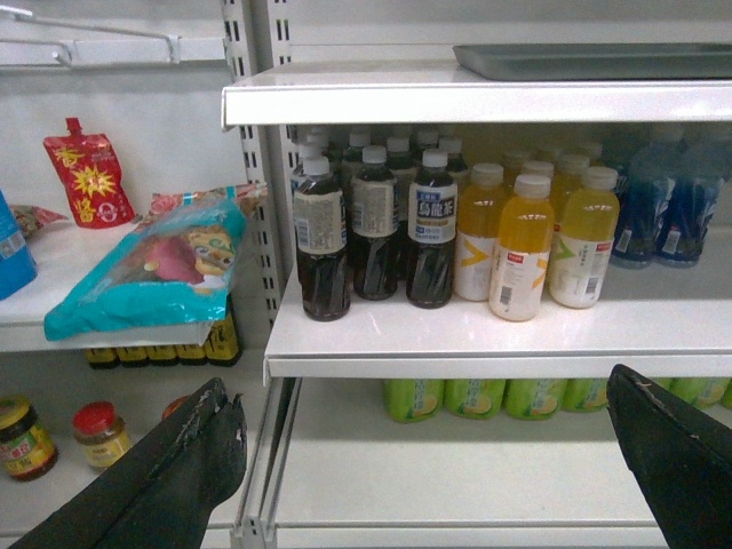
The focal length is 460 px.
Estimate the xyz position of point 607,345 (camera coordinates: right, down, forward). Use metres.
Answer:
(0.295, 0.078, 0.566)

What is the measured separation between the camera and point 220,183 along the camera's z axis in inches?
32.16

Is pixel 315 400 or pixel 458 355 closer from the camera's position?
pixel 458 355

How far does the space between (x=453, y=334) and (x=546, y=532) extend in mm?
327

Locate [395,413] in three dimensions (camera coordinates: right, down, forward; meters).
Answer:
(0.041, 0.226, 0.799)

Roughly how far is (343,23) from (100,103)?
16.34 inches

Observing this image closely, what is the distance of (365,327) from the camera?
61.0 centimetres

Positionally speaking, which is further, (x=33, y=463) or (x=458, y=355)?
(x=33, y=463)

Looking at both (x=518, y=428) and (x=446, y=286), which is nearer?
(x=446, y=286)

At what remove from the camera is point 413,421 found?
0.801m

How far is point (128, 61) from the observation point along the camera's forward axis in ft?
2.313

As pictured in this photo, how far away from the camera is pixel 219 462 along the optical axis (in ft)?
0.326

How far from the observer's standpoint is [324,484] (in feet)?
2.315

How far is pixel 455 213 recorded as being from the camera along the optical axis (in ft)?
1.935

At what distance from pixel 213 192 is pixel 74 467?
499 millimetres

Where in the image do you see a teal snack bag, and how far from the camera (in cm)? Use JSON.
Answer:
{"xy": [156, 269], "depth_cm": 55.1}

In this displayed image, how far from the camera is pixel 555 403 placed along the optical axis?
0.785m

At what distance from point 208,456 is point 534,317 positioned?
0.586m
